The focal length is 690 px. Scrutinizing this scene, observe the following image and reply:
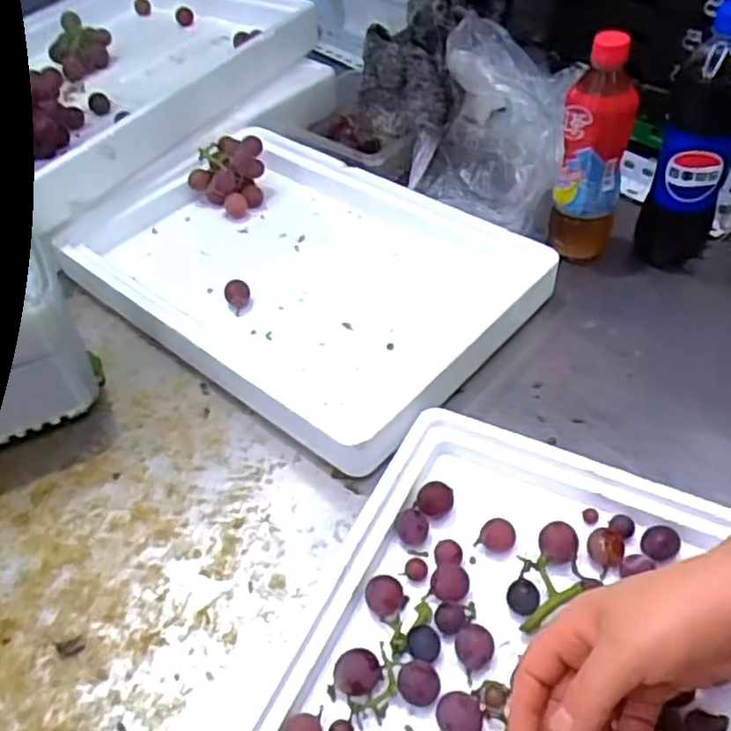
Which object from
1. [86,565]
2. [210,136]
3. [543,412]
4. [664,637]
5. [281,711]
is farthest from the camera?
[210,136]

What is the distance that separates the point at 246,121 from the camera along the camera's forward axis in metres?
0.85

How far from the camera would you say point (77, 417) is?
2.009 feet

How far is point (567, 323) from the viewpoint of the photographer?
25.82 inches

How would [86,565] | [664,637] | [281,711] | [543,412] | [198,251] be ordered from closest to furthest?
[664,637] < [281,711] < [86,565] < [543,412] < [198,251]

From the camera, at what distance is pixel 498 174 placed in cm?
79.5

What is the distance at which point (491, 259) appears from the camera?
66.9 cm

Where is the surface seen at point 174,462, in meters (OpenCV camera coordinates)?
(-0.158, 0.081, 0.577)

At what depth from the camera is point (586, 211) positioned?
26.71 inches

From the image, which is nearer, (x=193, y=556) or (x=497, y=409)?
(x=193, y=556)

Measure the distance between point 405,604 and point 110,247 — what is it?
0.50 m

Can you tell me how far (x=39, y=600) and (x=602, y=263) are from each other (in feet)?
1.97

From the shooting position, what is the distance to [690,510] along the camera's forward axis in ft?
1.57

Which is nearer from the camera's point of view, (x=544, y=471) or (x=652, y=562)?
(x=652, y=562)

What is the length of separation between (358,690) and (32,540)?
0.28 m

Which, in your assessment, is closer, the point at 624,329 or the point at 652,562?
the point at 652,562

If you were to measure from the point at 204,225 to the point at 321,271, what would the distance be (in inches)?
6.33

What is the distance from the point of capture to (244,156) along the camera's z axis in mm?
776

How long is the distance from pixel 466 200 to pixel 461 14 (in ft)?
0.70

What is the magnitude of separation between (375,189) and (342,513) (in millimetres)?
374

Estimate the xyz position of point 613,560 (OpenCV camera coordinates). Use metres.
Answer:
(0.166, 0.131, 0.467)

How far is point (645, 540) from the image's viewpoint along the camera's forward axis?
480 millimetres

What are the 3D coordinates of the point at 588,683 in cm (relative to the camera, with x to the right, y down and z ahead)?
(10.6, 15.1, 33.0)
